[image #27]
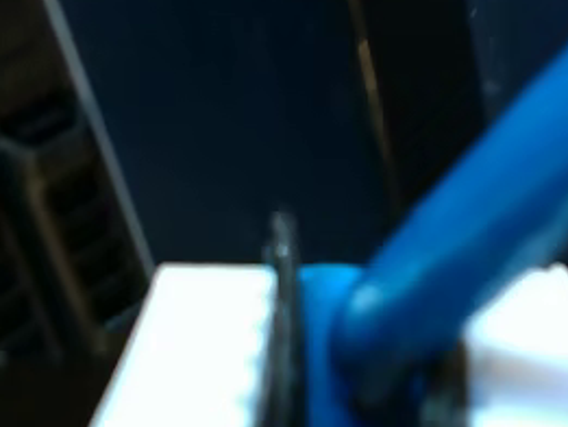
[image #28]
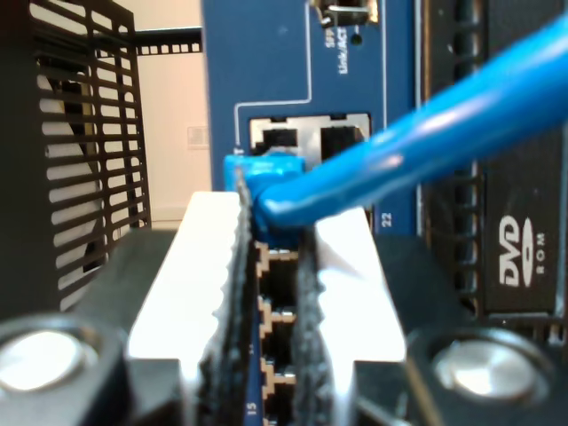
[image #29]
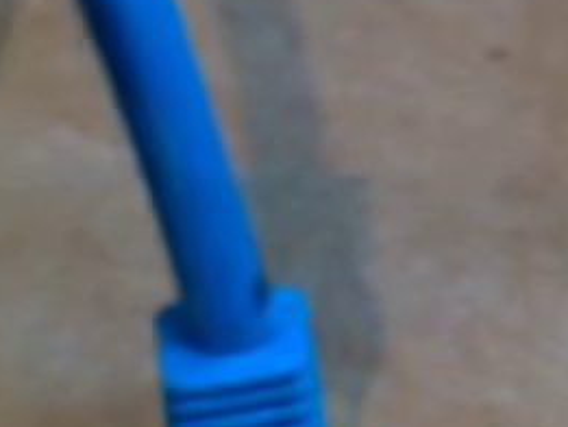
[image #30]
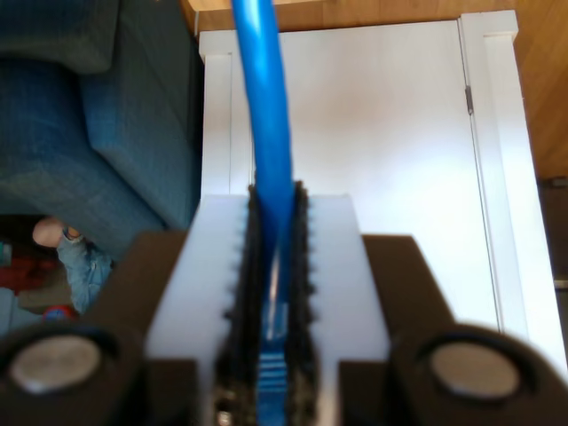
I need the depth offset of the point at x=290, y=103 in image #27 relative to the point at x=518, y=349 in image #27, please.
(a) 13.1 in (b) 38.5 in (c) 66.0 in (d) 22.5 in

(a) 13.1 in

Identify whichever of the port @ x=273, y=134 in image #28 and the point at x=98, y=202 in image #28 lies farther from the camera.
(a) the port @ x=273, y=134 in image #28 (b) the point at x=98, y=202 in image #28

(b) the point at x=98, y=202 in image #28

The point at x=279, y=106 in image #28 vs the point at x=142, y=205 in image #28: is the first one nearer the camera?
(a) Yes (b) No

(a) Yes

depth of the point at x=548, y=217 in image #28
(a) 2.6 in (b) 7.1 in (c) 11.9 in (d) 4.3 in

(d) 4.3 in

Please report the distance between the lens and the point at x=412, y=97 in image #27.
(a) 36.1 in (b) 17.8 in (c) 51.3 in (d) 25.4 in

(b) 17.8 in

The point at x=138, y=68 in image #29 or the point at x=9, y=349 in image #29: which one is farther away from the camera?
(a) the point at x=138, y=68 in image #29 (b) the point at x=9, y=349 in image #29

(b) the point at x=9, y=349 in image #29

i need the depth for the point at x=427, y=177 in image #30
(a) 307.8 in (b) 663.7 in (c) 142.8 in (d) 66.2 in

(d) 66.2 in

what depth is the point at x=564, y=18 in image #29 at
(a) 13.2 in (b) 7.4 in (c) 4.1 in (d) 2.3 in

(c) 4.1 in

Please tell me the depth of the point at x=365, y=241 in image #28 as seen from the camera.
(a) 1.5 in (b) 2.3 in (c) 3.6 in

(c) 3.6 in

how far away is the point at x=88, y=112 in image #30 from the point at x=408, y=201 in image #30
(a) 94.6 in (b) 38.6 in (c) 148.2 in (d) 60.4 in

(b) 38.6 in

